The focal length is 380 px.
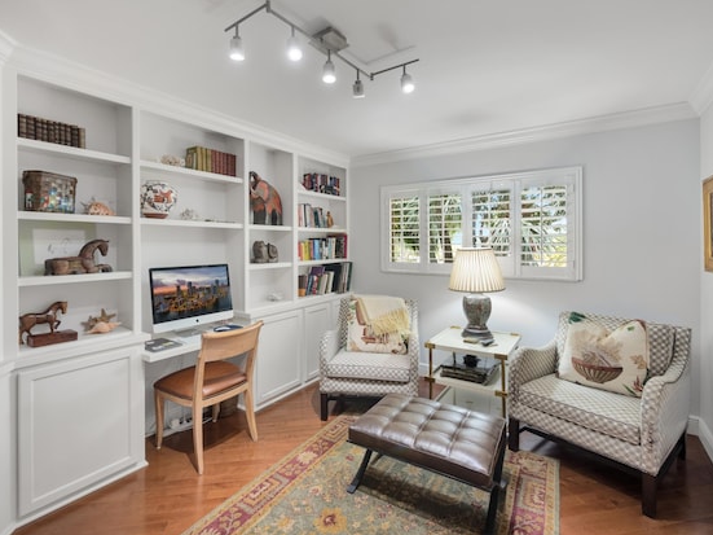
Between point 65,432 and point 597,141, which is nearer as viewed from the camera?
point 65,432

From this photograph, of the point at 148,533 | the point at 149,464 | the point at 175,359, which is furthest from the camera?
the point at 175,359

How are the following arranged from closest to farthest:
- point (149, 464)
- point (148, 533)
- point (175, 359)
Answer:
1. point (148, 533)
2. point (149, 464)
3. point (175, 359)

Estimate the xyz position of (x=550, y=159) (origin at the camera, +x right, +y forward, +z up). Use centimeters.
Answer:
(163, 318, 91)

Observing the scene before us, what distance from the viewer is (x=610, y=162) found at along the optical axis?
2957 mm

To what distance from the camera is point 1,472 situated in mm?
1742

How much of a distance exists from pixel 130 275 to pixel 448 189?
2.79 metres

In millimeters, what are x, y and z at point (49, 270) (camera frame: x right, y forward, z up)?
(-1706, 2043, -12)

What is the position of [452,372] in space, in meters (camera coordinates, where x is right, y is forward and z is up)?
(0.74, 2.97, -0.81)

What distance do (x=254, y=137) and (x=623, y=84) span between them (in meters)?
2.60

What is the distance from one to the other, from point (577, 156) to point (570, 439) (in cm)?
214

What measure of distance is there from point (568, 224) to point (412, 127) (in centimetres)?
151

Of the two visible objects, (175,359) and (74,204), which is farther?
(175,359)

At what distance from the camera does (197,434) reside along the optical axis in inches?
90.3

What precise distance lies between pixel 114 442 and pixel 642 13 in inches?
134

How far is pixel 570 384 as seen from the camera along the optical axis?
2527 mm

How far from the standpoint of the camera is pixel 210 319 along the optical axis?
9.26 feet

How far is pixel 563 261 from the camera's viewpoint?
10.4 ft

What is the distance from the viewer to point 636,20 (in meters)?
1.64

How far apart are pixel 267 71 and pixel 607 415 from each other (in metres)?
2.66

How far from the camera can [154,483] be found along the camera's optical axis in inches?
85.9

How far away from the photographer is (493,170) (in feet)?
11.3
